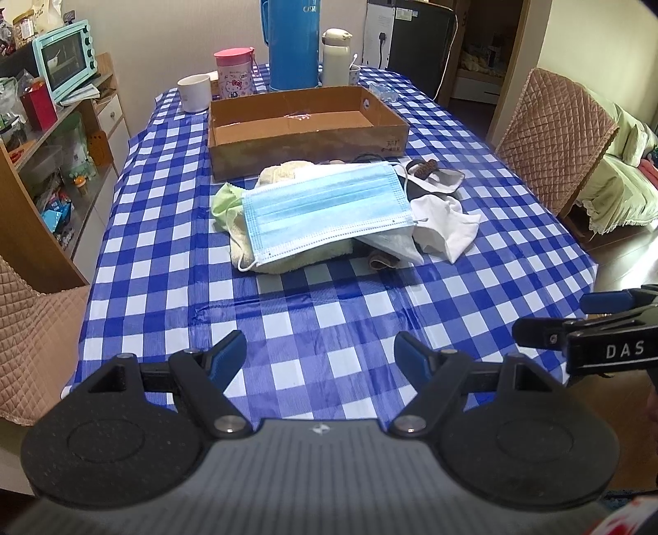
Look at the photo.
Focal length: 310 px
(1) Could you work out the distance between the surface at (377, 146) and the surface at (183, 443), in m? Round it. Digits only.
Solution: 0.52
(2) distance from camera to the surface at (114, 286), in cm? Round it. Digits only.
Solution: 33
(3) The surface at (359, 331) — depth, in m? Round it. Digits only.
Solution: 0.31
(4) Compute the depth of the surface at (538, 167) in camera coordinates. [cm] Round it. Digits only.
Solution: 91
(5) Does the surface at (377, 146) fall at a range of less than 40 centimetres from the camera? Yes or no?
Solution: No
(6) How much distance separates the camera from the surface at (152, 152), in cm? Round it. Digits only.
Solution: 53
